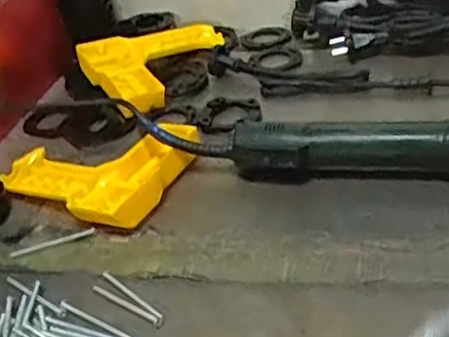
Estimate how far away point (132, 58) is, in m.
0.66
